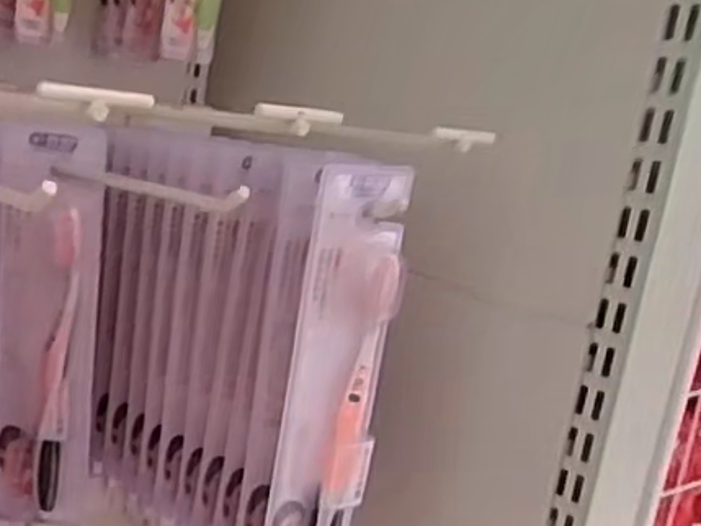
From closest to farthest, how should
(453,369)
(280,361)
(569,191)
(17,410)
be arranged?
(280,361) → (17,410) → (569,191) → (453,369)

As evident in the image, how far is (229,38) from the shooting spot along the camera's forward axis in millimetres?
724

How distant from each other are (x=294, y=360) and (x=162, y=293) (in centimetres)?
12.5

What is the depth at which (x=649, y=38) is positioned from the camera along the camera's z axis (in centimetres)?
52.8

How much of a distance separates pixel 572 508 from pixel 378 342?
172mm

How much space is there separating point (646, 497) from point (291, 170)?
12.72 inches

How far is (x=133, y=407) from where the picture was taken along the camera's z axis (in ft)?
1.889

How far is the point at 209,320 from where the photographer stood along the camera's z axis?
51.0 centimetres

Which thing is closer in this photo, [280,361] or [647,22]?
[280,361]

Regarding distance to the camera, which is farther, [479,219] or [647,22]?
[479,219]

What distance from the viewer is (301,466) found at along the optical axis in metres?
0.483

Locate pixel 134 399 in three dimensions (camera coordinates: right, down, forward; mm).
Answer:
(-136, 86, 572)

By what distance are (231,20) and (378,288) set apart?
34.0 cm

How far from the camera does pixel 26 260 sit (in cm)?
49.9

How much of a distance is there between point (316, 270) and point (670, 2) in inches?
9.33

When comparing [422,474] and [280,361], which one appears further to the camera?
[422,474]

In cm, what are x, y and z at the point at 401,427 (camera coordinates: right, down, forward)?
(3.6, 11.7, 66.3)

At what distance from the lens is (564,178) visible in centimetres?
57.1

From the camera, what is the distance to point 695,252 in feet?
1.908

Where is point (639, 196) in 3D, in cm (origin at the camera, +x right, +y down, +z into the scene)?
(15.4, -3.4, 52.8)

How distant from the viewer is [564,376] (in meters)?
0.560

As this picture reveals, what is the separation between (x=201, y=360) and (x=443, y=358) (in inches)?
7.59

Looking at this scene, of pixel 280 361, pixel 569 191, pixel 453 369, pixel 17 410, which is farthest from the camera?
pixel 453 369
